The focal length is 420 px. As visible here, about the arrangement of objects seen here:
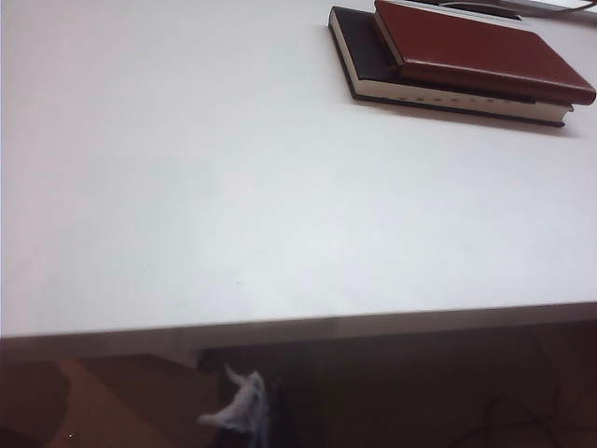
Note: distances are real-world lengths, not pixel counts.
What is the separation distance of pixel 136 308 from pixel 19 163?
135mm

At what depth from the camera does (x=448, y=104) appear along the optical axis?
1.430 feet

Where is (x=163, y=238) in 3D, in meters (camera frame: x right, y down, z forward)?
(-0.084, 0.008, 0.249)

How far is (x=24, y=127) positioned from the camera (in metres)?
0.291

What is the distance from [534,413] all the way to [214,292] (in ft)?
3.645

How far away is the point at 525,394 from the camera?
108.1cm

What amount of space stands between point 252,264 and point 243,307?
0.030 m

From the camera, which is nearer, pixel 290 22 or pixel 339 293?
pixel 339 293

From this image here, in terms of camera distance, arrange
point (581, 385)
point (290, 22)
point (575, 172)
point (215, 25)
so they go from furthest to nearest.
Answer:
point (581, 385), point (290, 22), point (215, 25), point (575, 172)

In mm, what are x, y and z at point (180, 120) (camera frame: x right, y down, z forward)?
(-99, -82, 333)

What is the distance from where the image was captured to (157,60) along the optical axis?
0.389 m

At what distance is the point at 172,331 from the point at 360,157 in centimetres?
20.8

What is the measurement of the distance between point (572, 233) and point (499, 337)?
31.49 inches

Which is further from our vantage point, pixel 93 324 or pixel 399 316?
pixel 399 316

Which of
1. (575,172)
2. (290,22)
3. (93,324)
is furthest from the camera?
(290,22)

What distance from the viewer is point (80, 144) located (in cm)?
29.0

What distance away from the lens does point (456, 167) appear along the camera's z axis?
0.368m

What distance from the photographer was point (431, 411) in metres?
1.008

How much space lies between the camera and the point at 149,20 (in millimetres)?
443

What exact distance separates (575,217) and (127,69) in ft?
1.310

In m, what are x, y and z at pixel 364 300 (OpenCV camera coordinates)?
(0.034, 0.044, 0.247)

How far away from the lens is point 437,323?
0.262m

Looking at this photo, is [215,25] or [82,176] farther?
[215,25]
